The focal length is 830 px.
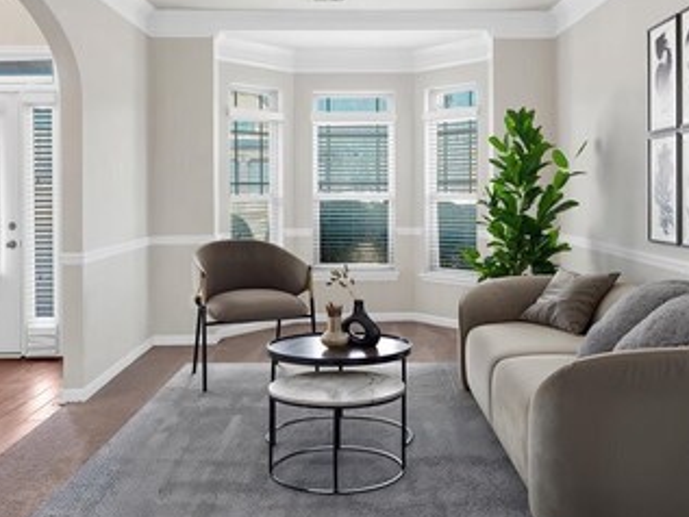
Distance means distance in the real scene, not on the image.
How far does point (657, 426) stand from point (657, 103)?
90.2 inches

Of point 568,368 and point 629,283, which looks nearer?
point 568,368

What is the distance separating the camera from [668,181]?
441 centimetres

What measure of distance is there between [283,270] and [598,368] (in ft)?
11.0

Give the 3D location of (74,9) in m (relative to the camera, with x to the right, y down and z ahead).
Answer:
(-1.61, -1.49, 4.96)

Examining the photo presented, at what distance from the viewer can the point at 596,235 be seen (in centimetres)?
570

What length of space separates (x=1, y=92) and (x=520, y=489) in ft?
15.7

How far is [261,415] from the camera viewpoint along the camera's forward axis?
186 inches

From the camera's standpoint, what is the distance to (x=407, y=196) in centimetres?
807

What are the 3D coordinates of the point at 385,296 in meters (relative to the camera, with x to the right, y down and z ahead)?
(0.40, 0.36, 8.06)

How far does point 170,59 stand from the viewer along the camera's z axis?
6.66m

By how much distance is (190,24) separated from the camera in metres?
6.60

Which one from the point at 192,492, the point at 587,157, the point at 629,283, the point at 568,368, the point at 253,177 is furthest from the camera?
the point at 253,177

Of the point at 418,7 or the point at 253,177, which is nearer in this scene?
the point at 418,7

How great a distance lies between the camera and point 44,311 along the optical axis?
21.1 feet

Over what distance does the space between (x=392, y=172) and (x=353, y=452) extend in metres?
4.37

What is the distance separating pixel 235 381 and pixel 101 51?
2354 mm

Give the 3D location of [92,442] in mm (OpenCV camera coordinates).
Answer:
(-1284, 931, 4354)

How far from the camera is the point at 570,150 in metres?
6.33

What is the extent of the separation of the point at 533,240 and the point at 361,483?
273 cm

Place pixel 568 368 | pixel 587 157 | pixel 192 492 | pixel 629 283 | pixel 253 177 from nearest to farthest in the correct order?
pixel 568 368 < pixel 192 492 < pixel 629 283 < pixel 587 157 < pixel 253 177

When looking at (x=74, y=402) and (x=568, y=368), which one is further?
(x=74, y=402)

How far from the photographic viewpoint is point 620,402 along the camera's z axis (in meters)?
2.86
